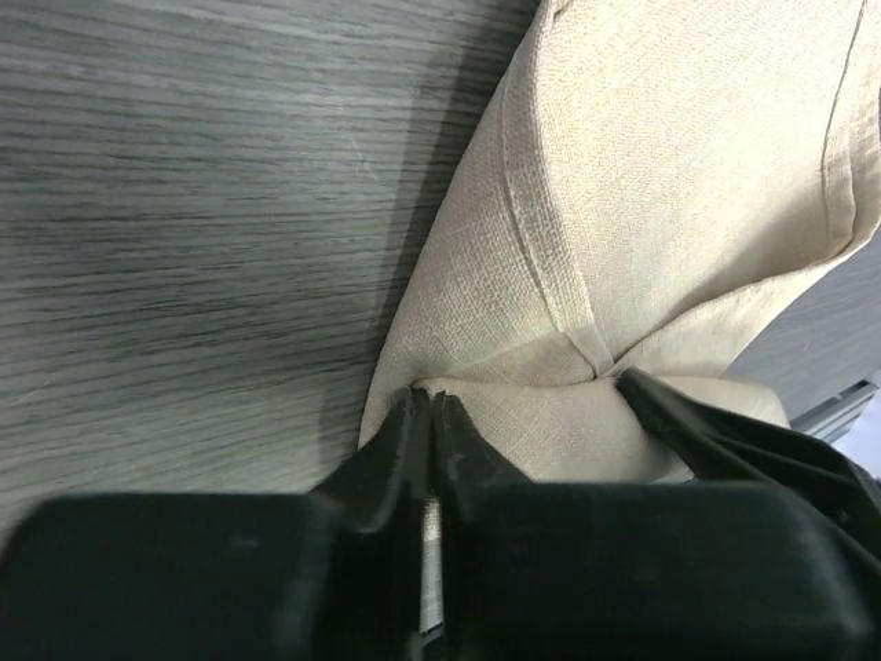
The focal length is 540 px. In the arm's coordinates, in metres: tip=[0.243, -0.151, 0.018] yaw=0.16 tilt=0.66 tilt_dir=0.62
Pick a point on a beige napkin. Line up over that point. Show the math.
Beige napkin: pixel (668, 171)
Where the gripper would land: (413, 383)
Error right in the image ≈ 0.095 m
Error up in the image ≈ 0.045 m
Image right, in the arm's axes = (cos(yaw), sin(yaw)) = (cos(0.16), sin(0.16)) = (0.987, 0.159)
Image up, in the arm's axes = (-sin(yaw), cos(yaw)) = (-0.159, 0.987)
Move = error right × image right + error up × image up = 0.095 × (0.987, 0.159) + 0.045 × (-0.159, 0.987) = (0.087, 0.060) m
Target = tip + move = (0.243, -0.151) + (0.087, 0.060) = (0.330, -0.091) m
Distance to move = √(0.087² + 0.060²) = 0.106 m
Lined up already (within 0.02 m)? 0.106 ≥ 0.02, so no
